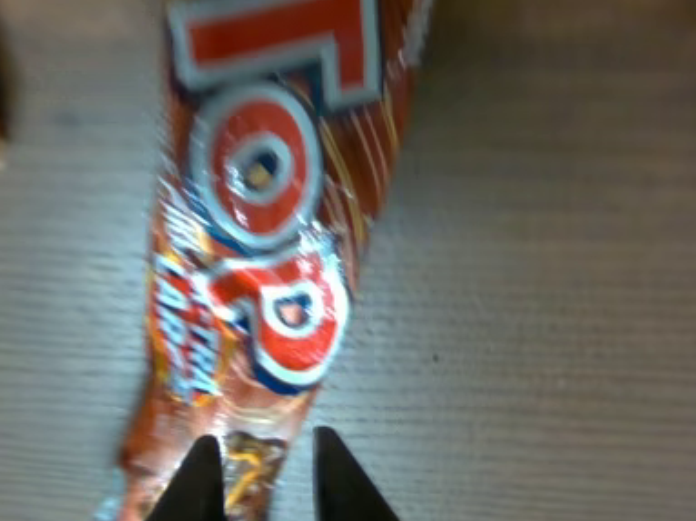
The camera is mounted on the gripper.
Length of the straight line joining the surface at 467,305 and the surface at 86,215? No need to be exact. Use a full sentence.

The surface at 467,305 and the surface at 86,215 sit about 9 cm from each other.

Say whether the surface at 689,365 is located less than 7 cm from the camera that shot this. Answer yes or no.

no

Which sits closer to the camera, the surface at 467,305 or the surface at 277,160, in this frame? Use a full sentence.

Measured from the camera, the closer of the surface at 467,305 and the surface at 277,160 is the surface at 277,160.

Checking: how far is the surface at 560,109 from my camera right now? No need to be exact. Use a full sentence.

The z-distance from the camera to the surface at 560,109 is 13 cm.

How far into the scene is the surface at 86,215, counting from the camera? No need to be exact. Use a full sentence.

As far as I can tell, the surface at 86,215 is 12 cm from the camera.

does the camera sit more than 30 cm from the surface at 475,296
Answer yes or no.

no

